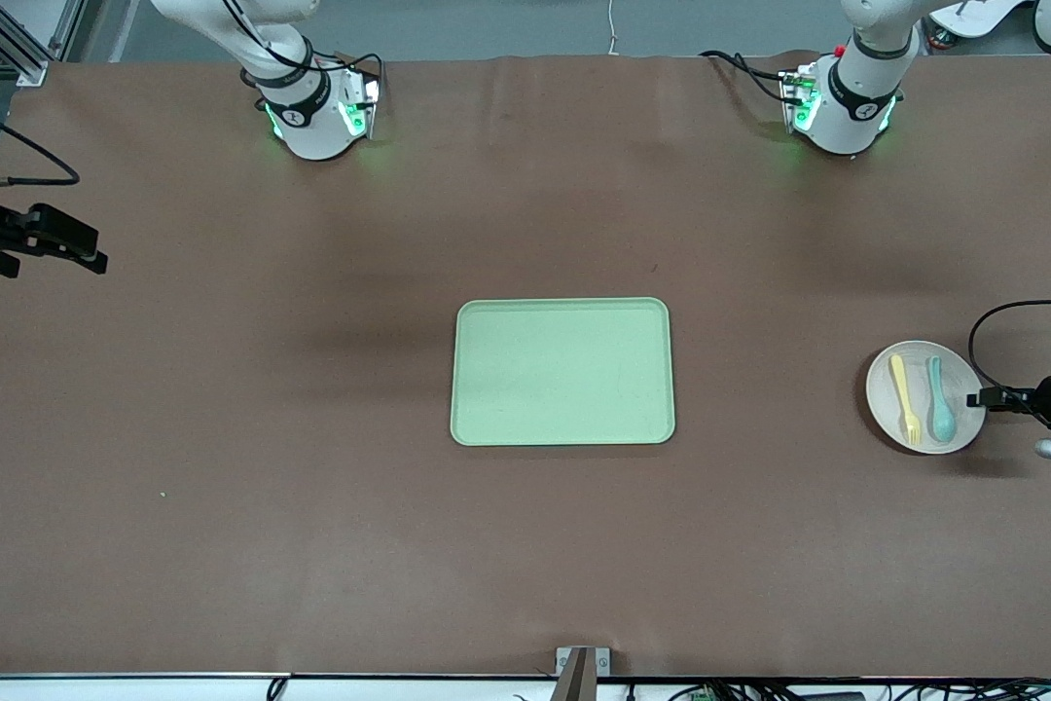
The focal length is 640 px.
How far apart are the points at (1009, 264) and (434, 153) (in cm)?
112.9
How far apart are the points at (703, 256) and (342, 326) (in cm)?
68.3
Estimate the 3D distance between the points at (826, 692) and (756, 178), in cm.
90.6
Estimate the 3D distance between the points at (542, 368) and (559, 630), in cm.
42.6
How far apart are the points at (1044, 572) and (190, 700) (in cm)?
132.7
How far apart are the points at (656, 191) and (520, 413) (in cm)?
52.1
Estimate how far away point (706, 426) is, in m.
1.096
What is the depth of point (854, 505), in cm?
104.4
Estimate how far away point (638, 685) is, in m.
0.974
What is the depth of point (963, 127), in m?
1.311
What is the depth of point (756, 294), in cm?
118.3
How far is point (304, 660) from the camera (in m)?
0.977
